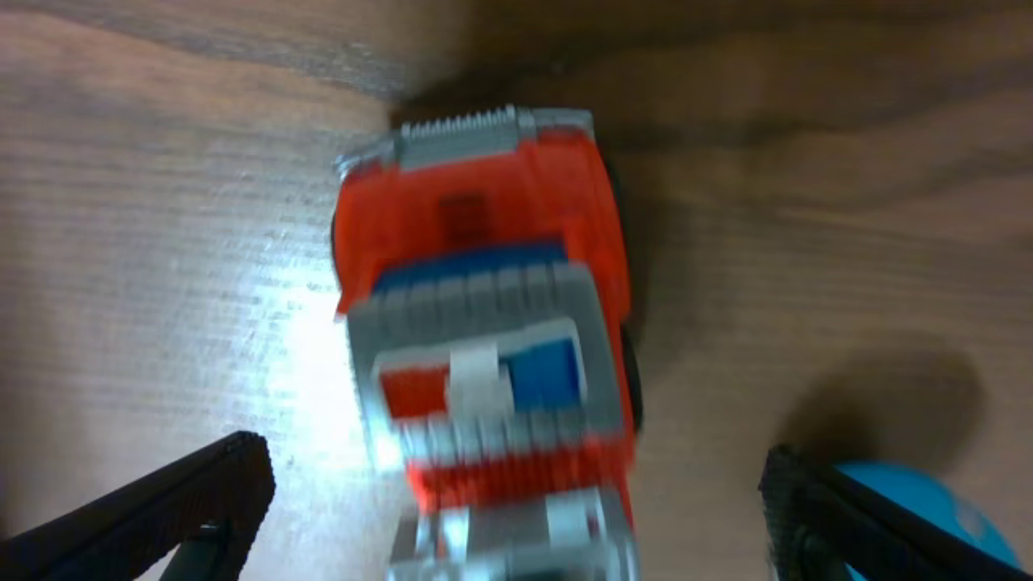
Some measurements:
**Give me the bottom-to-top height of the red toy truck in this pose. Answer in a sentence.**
The red toy truck stands 0.070 metres high.

